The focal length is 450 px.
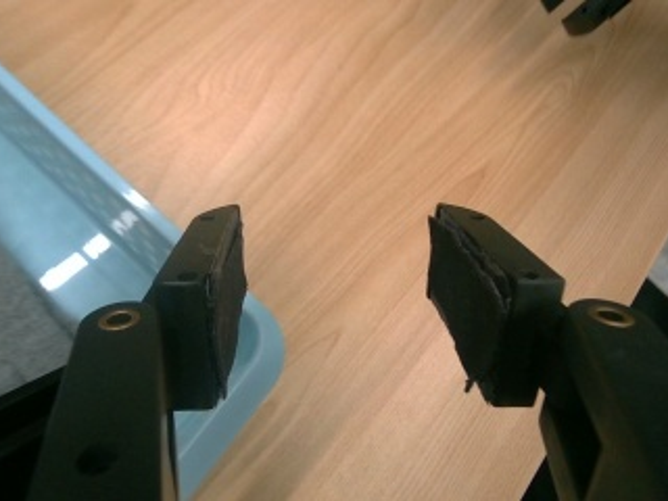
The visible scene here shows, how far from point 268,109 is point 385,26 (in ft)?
0.36

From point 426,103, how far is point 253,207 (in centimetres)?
13.8

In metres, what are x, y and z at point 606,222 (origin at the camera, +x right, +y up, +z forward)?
(0.178, 0.019, 0.306)

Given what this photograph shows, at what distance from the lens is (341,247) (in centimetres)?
25.7

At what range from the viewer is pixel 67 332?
0.21 metres

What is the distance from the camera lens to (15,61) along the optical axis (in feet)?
0.81

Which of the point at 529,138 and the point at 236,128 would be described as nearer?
the point at 236,128

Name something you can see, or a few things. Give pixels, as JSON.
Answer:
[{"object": "wall", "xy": [63, 182]}]

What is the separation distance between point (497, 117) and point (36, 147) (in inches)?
10.77

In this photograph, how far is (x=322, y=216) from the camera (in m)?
0.26

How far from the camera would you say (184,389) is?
79mm

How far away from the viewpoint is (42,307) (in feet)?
0.67

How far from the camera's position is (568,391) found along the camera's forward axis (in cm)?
7.4

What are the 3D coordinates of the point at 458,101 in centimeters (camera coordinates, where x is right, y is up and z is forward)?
(8.3, 10.0, 30.9)

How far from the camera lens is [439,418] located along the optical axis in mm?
240

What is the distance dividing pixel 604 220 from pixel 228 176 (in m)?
0.24

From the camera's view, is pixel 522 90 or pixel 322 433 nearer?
pixel 322 433

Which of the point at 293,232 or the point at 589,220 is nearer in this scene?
the point at 293,232
